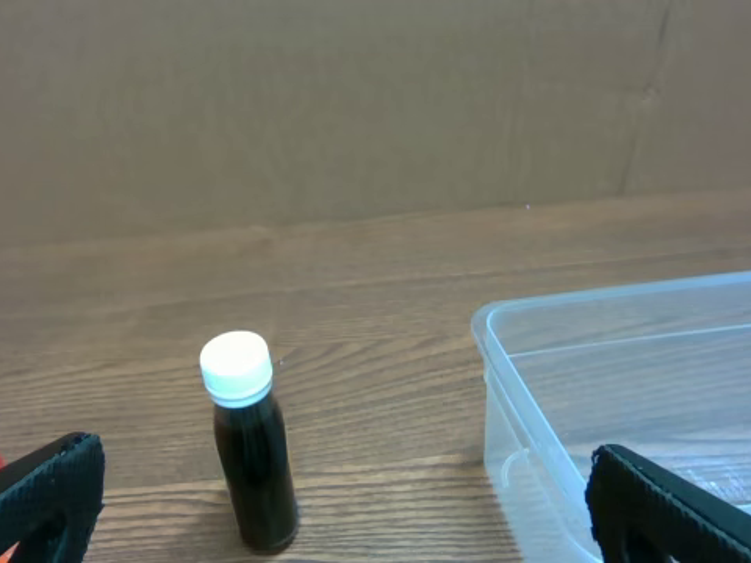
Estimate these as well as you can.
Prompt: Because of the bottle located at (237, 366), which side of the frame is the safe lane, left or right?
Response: right

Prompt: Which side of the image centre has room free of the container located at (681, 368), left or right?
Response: left

